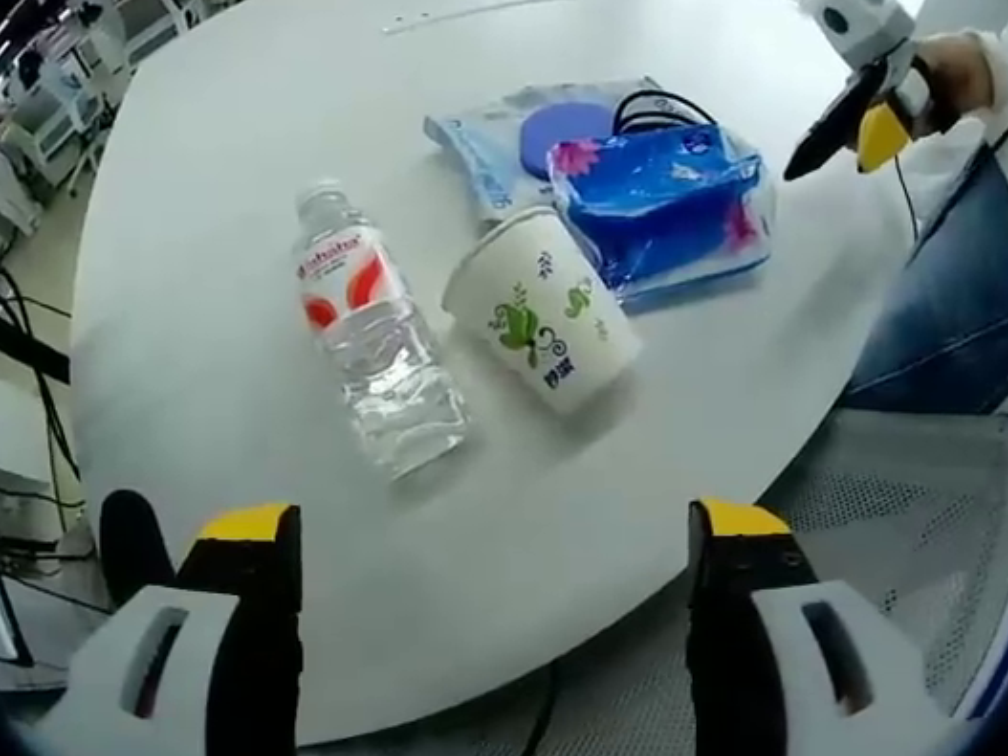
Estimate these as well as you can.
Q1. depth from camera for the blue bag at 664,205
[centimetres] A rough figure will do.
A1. 21 centimetres

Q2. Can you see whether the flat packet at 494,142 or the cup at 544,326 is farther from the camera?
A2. The flat packet

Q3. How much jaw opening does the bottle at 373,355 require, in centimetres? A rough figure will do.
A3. 5 centimetres

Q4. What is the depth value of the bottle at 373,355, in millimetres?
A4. 173 millimetres

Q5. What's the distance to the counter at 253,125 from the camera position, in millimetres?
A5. 320 millimetres

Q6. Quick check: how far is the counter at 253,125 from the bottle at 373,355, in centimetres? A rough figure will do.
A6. 33 centimetres

